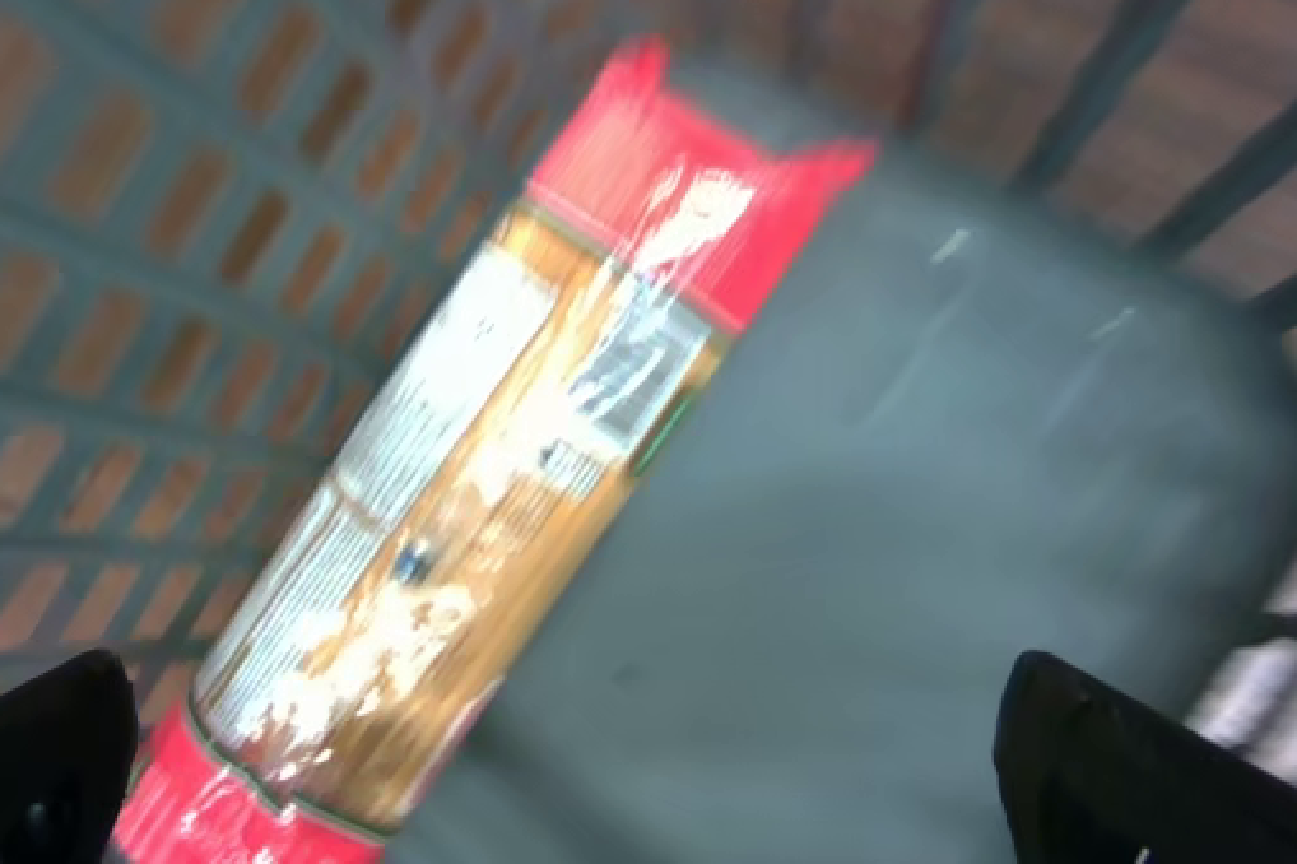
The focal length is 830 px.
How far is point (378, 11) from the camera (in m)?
0.190
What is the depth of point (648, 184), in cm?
23.2
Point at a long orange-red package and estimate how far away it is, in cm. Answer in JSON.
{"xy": [630, 263], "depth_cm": 23.1}
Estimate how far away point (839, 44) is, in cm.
22.0
